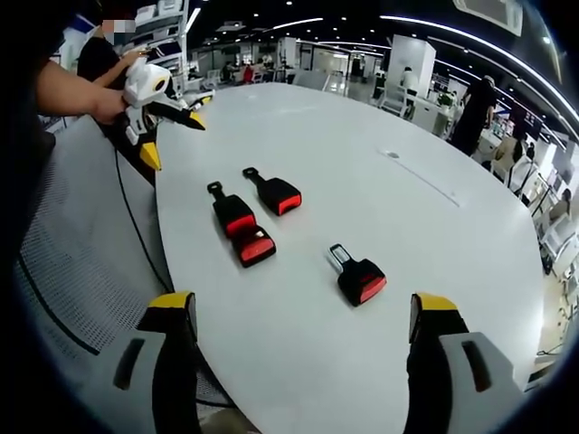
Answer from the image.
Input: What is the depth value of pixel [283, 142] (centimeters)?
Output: 51 cm.
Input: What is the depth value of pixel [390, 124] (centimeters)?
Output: 79 cm.
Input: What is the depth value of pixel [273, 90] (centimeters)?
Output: 112 cm.
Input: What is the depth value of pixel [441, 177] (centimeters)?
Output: 48 cm.
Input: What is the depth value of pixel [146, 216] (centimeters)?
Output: 28 cm.
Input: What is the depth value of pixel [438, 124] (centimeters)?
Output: 249 cm.
